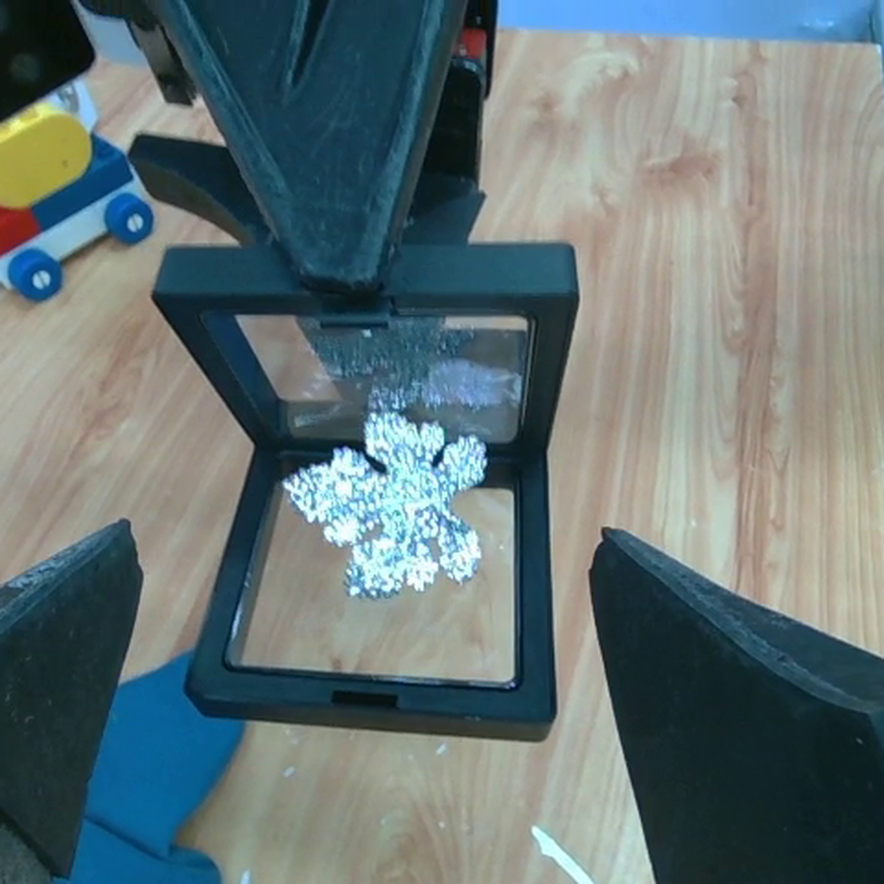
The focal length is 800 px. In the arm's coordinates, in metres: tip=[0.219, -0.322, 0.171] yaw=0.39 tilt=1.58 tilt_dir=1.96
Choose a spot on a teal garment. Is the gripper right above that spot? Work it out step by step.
Teal garment: pixel (166, 750)
Spot straight below the gripper: (377, 581)
Error right in the picture ≈ -0.094 m
Error up in the picture ≈ 0.015 m, after correcting for the viewing angle (in raw pixels, the point is below the landing spot)
Picture right, in the arm's axes = (cos(yaw), sin(yaw)) = (cos(0.39), sin(0.39)) = (0.925, 0.380)
Picture up, in the arm's axes = (-sin(yaw), cos(yaw)) = (-0.380, 0.925)
Move = error right × picture right + error up × picture up = -0.094 × (0.925, 0.380) + 0.015 × (-0.380, 0.925) = (-0.093, -0.022) m
Goal = tip + move = (0.219, -0.322) + (-0.093, -0.022) = (0.126, -0.344) m
Length of the move = √((-0.093)² + (-0.022)²) = 0.096 m
Lined up (within 0.02 m)? 0.096 ≥ 0.02, so no
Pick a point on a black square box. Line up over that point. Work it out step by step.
Black square box: pixel (470, 317)
Spot straight below the gripper: (377, 581)
Error right in the picture ≈ 0.023 m
Error up in the picture ≈ 0.019 m
Picture right, in the arm's axes = (cos(yaw), sin(yaw)) = (cos(0.39), sin(0.39)) = (0.925, 0.380)
Picture up, in the arm's axes = (-sin(yaw), cos(yaw)) = (-0.380, 0.925)
Move = error right × picture right + error up × picture up = 0.023 × (0.925, 0.380) + 0.019 × (-0.380, 0.925) = (0.014, 0.026) m
Goal = tip + move = (0.219, -0.322) + (0.014, 0.026) = (0.233, -0.296) m
Length of the move = √(0.014² + 0.026²) = 0.030 m
Lined up before the move (within 0.02 m)? 0.030 ≥ 0.02, so no
